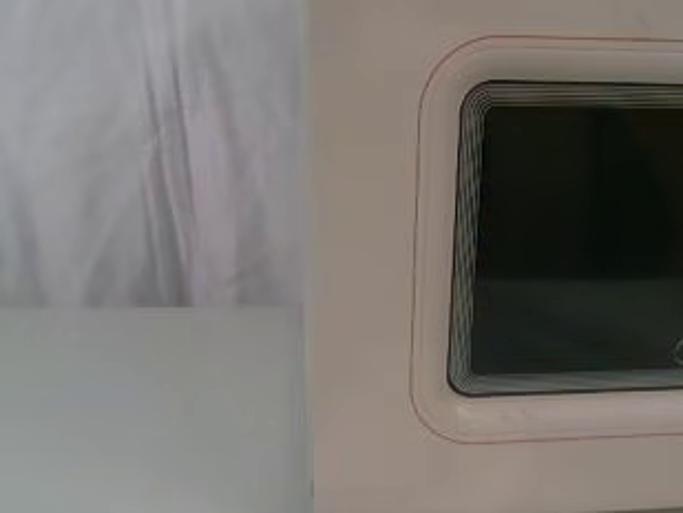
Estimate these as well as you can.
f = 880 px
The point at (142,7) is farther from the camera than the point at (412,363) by 30.7 cm.
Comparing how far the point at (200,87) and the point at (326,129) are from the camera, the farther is the point at (200,87).
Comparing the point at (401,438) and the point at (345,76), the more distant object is the point at (401,438).
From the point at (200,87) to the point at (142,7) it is 6.6 cm.
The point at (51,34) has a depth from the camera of 65.0 cm.
